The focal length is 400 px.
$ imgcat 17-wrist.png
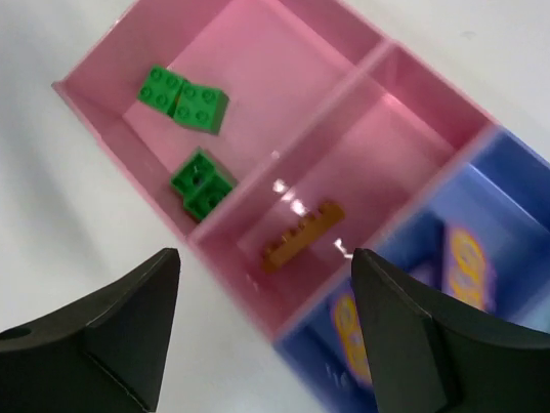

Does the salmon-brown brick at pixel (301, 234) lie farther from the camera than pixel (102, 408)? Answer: yes
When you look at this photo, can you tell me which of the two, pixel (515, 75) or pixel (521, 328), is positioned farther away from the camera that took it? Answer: The more distant is pixel (515, 75).
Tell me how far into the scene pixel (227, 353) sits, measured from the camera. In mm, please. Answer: 293 mm.
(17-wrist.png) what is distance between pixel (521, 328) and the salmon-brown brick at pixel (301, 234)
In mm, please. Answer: They're about 181 mm apart.
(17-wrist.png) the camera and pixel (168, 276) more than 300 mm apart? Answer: no
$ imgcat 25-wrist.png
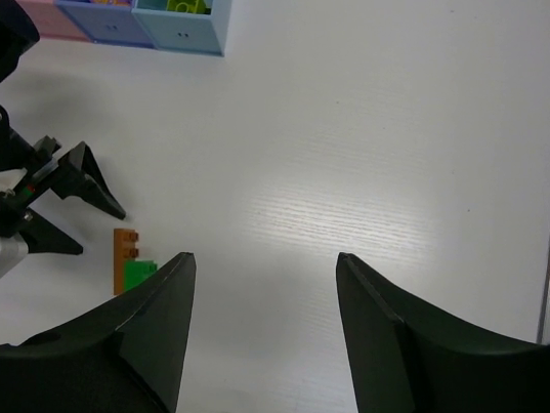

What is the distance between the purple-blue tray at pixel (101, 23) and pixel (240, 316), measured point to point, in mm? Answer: My estimate is 320 mm.
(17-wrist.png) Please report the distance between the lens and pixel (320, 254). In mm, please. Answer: Its depth is about 285 mm.
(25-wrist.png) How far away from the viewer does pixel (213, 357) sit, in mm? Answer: About 399 mm from the camera.
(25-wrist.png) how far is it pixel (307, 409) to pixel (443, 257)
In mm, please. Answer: The distance is about 199 mm.
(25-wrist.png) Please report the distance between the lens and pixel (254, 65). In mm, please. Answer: Depth: 424 mm.
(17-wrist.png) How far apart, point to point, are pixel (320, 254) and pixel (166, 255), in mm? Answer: It comes to 165 mm.
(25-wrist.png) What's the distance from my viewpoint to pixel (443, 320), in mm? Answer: 82 mm or so.
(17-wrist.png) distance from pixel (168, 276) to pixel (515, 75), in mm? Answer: My estimate is 271 mm.
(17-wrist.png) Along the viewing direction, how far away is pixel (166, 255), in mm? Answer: Somewhere near 135 mm.
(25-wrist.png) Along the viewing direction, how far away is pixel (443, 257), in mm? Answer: Approximately 398 mm.
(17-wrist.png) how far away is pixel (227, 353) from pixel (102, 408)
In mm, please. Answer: That's roughly 222 mm.
